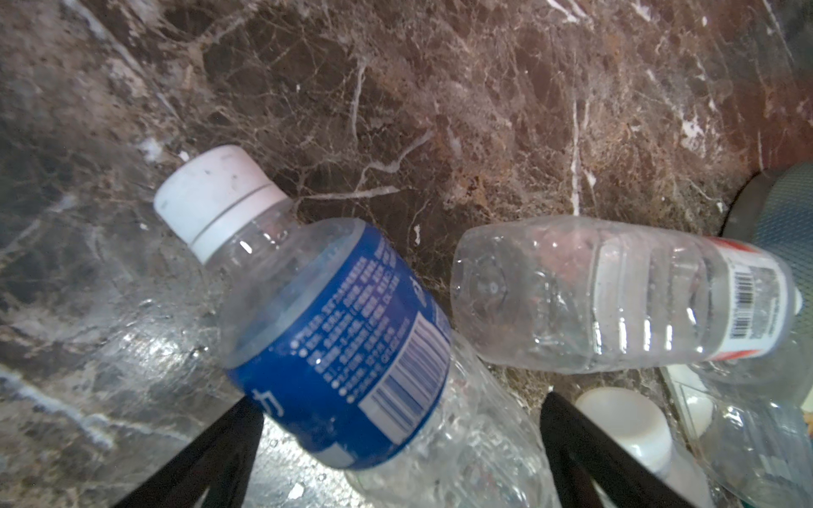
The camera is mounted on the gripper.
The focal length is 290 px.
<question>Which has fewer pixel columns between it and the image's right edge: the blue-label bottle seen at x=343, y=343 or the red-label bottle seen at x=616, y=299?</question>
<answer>the red-label bottle</answer>
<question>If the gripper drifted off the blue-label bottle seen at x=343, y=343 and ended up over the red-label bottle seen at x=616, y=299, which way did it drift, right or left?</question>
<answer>right</answer>
